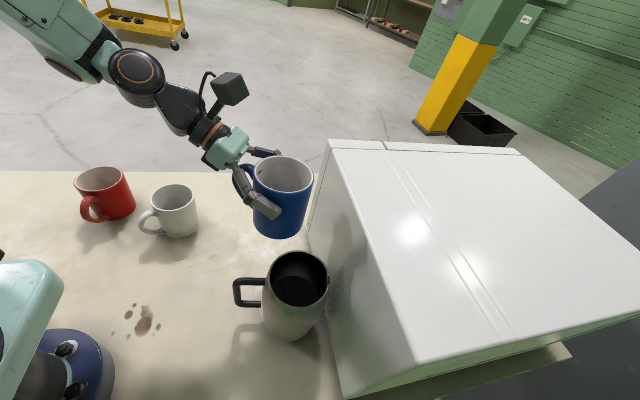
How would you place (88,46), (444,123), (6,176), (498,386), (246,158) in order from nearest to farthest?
1. (88,46)
2. (6,176)
3. (498,386)
4. (246,158)
5. (444,123)

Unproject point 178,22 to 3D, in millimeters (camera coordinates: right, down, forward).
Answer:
(-2090, -2622, 3665)

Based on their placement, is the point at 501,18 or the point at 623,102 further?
the point at 623,102

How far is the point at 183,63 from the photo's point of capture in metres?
3.20

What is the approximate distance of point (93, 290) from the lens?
0.45 m

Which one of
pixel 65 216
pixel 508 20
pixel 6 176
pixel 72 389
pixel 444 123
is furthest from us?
pixel 444 123

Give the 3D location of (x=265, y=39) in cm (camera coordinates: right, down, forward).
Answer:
(-100.3, -295.5, 456.8)

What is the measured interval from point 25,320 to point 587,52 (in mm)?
5388

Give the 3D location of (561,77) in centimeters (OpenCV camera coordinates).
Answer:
(349.5, -177.3, 359.1)

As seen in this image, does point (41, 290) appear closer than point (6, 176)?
Yes

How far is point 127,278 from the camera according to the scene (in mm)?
472

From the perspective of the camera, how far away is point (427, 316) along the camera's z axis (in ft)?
0.82

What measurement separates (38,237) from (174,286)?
0.29m

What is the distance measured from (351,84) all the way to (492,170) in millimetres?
3782

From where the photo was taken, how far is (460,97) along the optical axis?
2.83 meters

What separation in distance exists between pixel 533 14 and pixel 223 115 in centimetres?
445.3

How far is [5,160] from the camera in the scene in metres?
1.65

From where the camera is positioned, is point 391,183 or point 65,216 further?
point 65,216

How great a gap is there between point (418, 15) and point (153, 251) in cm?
856.0

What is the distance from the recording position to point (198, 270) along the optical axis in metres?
0.51

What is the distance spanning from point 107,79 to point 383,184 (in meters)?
0.36

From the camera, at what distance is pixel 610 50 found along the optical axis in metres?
3.18

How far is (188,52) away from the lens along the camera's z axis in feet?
11.39
